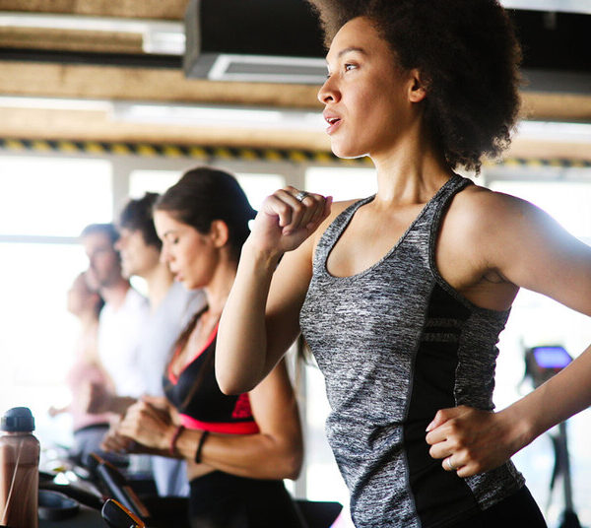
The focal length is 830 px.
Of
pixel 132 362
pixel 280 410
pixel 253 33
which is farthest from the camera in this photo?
pixel 132 362

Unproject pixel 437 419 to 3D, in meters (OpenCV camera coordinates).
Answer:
(0.18, 0.20, 1.06)

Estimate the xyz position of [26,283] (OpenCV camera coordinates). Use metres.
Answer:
(-2.32, 0.17, 7.14)

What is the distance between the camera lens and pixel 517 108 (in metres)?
1.35

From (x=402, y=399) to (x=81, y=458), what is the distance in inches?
113

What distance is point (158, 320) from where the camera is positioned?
10.4ft

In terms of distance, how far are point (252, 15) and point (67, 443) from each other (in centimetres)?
450

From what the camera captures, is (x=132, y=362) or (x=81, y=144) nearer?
(x=132, y=362)

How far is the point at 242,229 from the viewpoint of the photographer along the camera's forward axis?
93.7 inches

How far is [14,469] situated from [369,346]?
566 millimetres

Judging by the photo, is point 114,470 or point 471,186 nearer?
point 471,186

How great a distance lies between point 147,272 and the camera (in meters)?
3.80

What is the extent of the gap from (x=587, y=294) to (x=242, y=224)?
4.64ft

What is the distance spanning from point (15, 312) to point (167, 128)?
6.77 ft

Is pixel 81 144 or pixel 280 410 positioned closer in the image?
pixel 280 410

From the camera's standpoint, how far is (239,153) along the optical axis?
749 cm

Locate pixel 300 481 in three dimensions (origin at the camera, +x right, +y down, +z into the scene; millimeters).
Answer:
(47, 1865, 7133)

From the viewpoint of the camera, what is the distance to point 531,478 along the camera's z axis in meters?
7.17

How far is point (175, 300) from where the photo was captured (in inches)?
122

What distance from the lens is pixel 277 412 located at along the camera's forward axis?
199 cm

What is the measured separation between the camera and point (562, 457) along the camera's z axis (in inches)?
199

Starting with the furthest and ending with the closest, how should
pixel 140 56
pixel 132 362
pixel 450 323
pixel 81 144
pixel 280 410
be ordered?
pixel 81 144
pixel 140 56
pixel 132 362
pixel 280 410
pixel 450 323

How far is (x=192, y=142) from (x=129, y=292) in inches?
136
